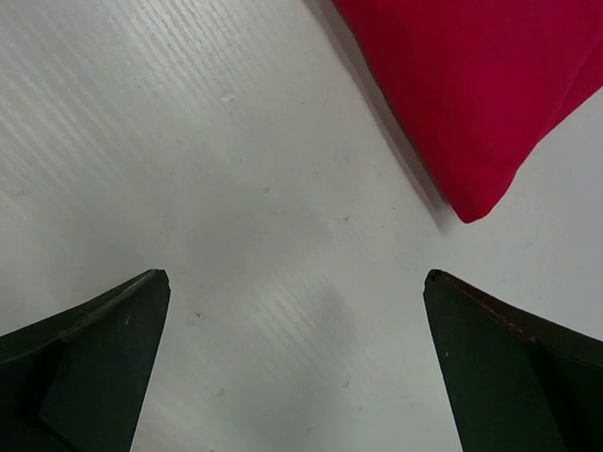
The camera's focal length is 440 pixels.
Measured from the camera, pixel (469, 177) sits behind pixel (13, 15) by six centimetres.
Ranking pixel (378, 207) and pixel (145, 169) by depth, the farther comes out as pixel (378, 207).
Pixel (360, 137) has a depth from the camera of nineteen centimetres.
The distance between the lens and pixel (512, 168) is nineteen centimetres.
